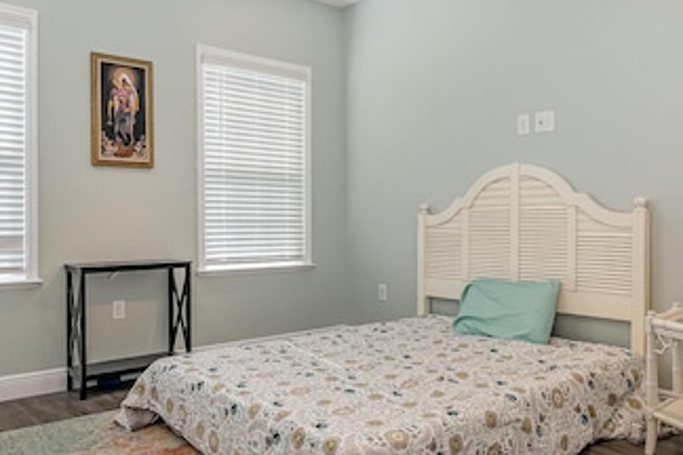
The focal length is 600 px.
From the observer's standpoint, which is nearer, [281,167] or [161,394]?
[161,394]

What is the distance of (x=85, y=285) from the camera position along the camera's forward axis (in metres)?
3.74

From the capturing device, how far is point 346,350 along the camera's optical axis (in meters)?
3.27

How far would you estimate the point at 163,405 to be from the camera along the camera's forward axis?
2.92 m

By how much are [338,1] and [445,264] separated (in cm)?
248

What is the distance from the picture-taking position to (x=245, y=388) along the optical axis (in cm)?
258

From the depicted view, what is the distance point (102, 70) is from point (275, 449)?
9.38 ft

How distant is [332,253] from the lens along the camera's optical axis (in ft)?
17.3

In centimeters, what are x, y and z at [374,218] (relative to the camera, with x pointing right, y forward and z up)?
(27, 508, 8)

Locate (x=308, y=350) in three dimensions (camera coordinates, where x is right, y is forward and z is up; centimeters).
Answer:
(-18, 324, -66)

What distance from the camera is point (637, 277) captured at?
10.9 feet

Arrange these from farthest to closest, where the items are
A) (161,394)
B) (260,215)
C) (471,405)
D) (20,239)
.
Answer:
1. (260,215)
2. (20,239)
3. (161,394)
4. (471,405)

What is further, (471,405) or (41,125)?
(41,125)

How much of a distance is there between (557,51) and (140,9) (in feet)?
9.17

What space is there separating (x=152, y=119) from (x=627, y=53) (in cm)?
305

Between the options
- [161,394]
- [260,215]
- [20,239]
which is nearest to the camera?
[161,394]

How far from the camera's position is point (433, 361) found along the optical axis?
3.07 m

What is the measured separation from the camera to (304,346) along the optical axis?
11.0 feet

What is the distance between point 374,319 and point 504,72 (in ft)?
7.32

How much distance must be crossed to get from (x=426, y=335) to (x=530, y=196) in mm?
1118

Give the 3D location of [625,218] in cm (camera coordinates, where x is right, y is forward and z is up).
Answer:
(158, 340, 5)

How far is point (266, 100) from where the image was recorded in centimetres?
485

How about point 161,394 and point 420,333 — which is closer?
point 161,394
